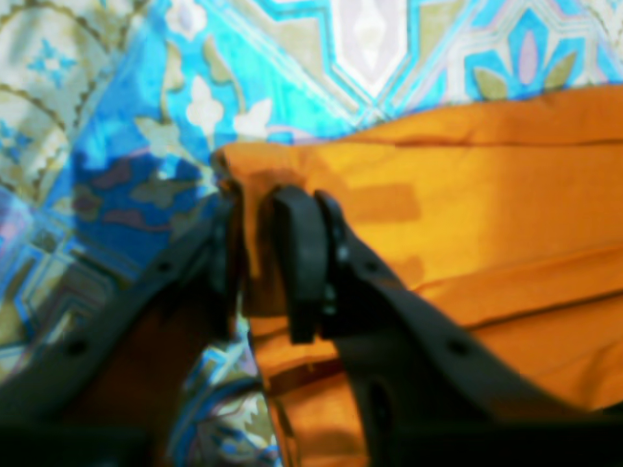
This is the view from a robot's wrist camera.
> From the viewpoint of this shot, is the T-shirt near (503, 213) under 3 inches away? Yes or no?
No
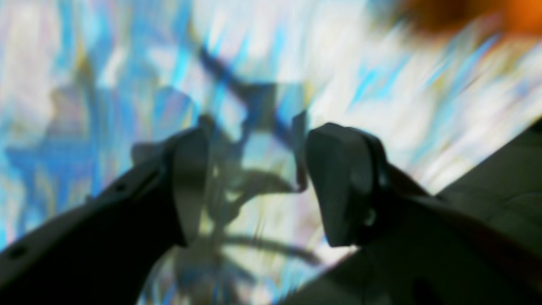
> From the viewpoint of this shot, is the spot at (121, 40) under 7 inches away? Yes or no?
Yes
